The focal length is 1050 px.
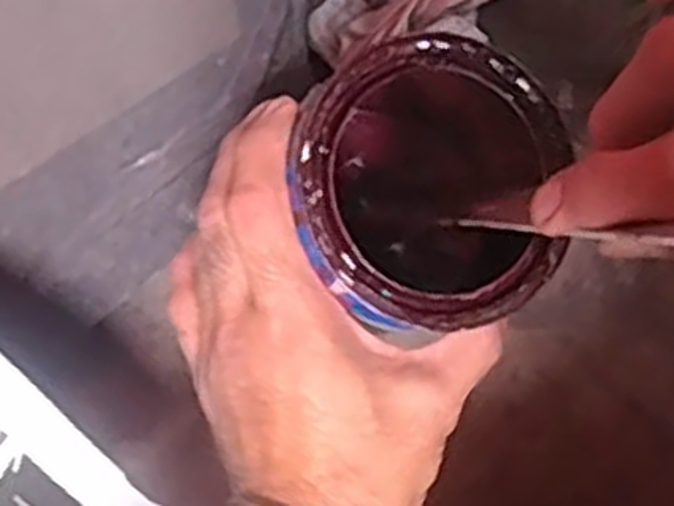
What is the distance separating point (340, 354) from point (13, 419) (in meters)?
0.188

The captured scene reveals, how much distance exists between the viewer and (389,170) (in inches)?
18.64

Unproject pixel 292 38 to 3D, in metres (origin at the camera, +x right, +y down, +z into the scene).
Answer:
(-0.023, -0.116, 0.582)

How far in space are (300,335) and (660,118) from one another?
0.150 metres

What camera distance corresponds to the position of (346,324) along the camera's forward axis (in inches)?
14.81

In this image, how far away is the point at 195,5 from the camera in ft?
1.822

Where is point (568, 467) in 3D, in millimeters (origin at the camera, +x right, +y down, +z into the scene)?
(142, 131, 633)

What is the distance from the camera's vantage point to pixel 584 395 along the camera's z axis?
640 millimetres

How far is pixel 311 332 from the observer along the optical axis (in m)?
0.364

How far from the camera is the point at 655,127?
26.7 cm

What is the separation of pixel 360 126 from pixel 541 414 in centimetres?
25.5

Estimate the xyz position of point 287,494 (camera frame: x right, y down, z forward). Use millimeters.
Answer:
(-17, 83, 365)

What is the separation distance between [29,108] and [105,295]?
12.5cm

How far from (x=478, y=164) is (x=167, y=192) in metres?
0.215

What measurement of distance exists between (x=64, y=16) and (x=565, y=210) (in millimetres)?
344

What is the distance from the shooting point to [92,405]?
2.175 ft

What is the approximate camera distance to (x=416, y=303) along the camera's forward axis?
369 millimetres

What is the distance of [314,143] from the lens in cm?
36.2
